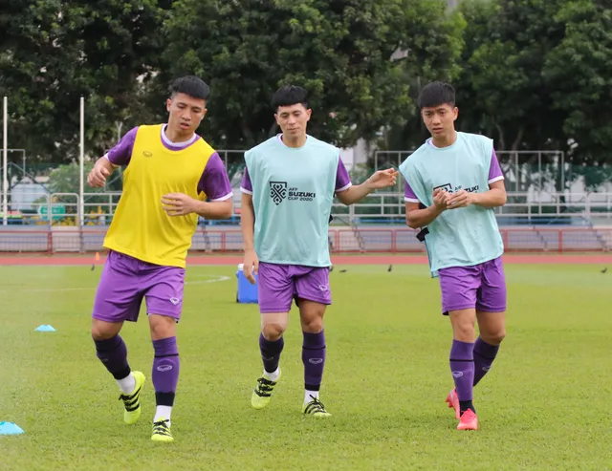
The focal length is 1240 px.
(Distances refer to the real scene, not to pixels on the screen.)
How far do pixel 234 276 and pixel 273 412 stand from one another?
16.9 meters

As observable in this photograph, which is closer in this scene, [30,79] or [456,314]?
[456,314]

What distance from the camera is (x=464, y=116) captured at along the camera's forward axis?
159 ft

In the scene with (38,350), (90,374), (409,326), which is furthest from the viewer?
(409,326)

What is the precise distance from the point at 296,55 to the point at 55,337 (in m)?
28.6

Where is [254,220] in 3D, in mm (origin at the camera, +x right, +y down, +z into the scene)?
(-350, -105, 8461)

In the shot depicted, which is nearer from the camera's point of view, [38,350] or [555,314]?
[38,350]

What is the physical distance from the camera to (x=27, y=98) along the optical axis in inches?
1687

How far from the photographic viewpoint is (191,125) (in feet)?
24.6

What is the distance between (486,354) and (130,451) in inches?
107

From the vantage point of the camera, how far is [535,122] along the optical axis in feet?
158

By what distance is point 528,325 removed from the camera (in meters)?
15.0

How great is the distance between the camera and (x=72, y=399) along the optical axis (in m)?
8.82

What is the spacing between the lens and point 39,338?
13.2 meters

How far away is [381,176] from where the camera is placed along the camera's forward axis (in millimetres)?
8070

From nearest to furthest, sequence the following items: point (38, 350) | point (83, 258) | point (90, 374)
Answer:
point (90, 374), point (38, 350), point (83, 258)

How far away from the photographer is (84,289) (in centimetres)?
2156

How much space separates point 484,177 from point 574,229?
30643 millimetres

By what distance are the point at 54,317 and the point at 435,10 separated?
29.9 m

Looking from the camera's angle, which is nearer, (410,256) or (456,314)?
(456,314)

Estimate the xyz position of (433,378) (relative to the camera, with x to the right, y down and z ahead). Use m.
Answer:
(1.03, 1.16, 10.02)

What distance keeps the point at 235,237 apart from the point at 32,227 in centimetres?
606

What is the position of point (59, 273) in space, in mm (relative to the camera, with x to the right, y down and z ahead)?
(-5249, 815, 26375)
